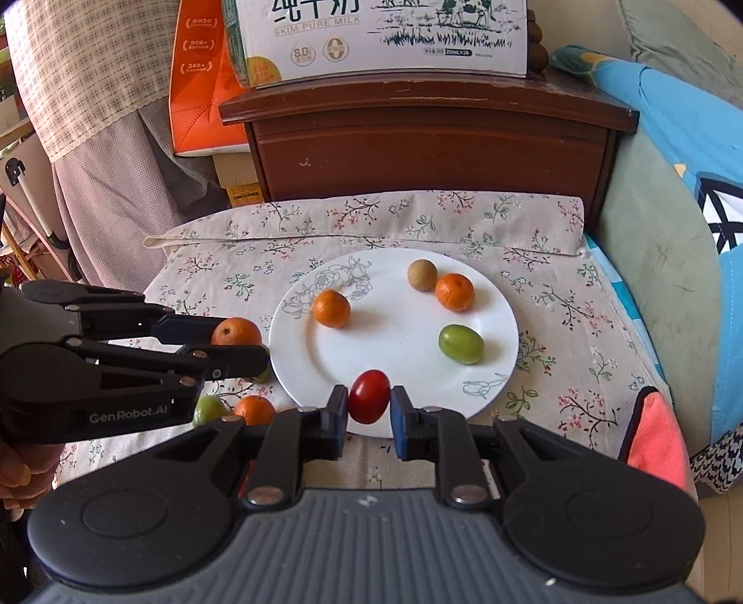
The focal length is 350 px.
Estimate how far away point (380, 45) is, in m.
0.31
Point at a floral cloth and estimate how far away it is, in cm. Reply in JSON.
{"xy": [557, 325], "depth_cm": 28.3}
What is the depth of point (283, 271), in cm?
36.3
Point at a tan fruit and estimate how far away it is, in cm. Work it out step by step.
Pixel: (421, 275)
Endpoints: (422, 259), (422, 292)
Apparent span = 292 − 259 = 33 px
Physical span ≈ 3.0 cm
Distance = focal length × physical span ÷ apparent span = 350 × 3.0 ÷ 33 = 31.8 cm
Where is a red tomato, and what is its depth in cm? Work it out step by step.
Pixel: (369, 396)
Endpoints: (361, 423), (378, 370)
Apparent span = √((378 − 361)² + (423 − 370)²) = 56 px
Physical span ≈ 2.3 cm
Distance = focal length × physical span ÷ apparent span = 350 × 2.3 ÷ 56 = 14.4 cm
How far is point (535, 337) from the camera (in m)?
0.28
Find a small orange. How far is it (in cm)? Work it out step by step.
Pixel: (331, 308)
Endpoints: (312, 304), (351, 313)
Apparent span = √((351 − 312)² + (313 − 304)²) = 40 px
Physical span ≈ 3.3 cm
Distance = focal length × physical span ÷ apparent span = 350 × 3.3 ÷ 40 = 28.9 cm
